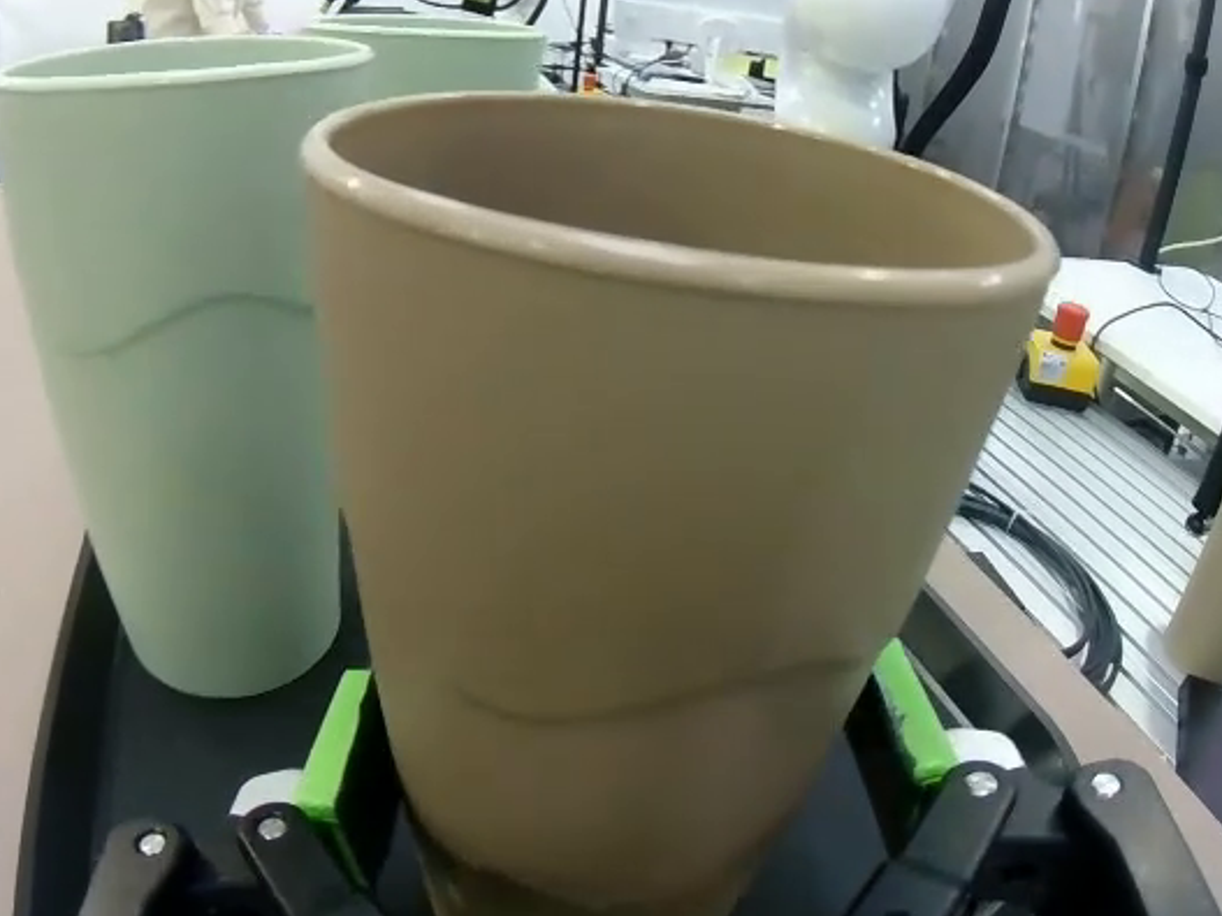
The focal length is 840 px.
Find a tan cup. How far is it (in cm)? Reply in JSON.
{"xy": [645, 497], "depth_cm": 6.2}
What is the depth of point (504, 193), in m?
0.111
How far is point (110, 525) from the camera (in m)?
0.162
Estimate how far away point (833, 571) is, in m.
0.070
